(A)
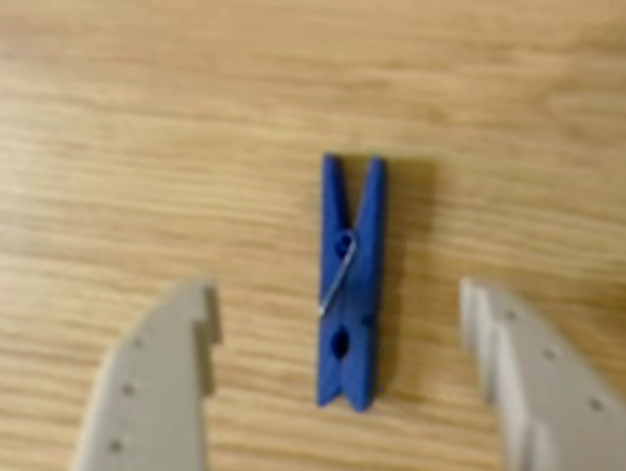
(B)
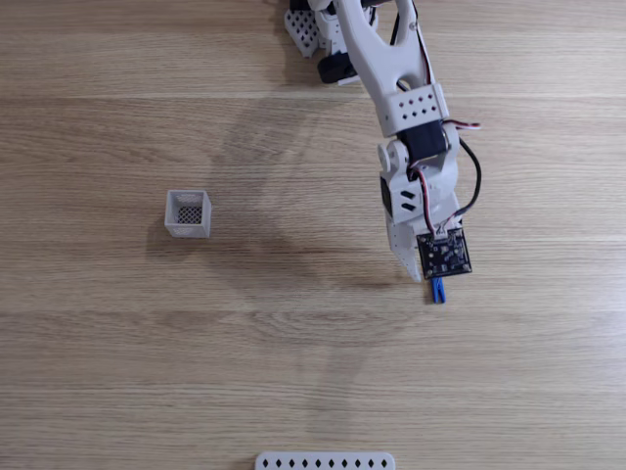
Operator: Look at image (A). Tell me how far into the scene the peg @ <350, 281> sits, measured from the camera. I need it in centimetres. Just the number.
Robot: 15.9
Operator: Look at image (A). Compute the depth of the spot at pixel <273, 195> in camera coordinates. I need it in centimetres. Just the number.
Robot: 16.6
